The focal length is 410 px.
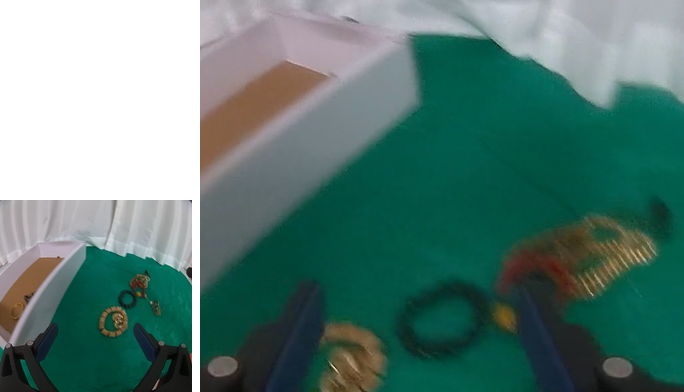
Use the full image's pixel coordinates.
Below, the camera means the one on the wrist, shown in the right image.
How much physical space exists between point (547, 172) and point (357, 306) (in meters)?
0.243

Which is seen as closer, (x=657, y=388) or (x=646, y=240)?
(x=657, y=388)

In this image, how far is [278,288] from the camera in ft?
1.217

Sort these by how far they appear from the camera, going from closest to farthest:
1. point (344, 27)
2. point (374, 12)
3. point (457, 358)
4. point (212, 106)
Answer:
point (457, 358)
point (344, 27)
point (212, 106)
point (374, 12)

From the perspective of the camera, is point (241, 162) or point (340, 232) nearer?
point (241, 162)

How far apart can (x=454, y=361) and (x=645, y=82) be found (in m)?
0.460

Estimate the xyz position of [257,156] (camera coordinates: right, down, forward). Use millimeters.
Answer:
(-178, -38, 368)

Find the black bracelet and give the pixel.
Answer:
(440,320)

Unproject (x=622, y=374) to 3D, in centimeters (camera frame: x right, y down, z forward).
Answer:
(3.9, 3.8, 7.5)

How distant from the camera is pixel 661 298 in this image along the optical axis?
322mm

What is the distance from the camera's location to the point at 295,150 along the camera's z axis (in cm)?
40.3

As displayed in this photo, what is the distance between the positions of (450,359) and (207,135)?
49.3 cm

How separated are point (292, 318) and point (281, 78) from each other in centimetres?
62.5

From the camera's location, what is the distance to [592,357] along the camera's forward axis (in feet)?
0.274

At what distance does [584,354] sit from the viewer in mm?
85

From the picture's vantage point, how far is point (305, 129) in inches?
15.88

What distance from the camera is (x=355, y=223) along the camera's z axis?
1.370 ft

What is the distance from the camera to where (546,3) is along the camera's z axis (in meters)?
0.526
